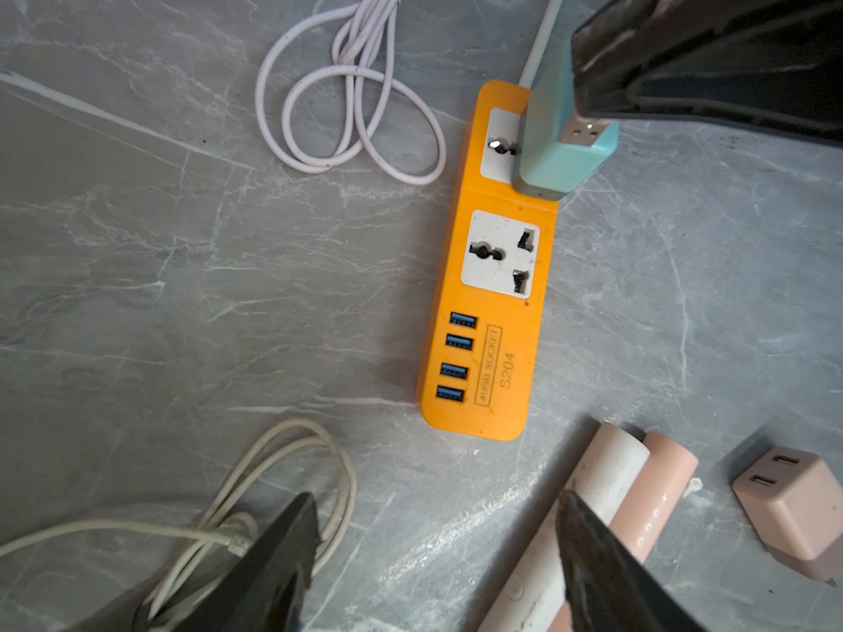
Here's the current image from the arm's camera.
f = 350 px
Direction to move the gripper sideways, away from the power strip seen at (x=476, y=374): left.
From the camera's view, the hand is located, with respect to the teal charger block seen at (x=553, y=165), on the left.
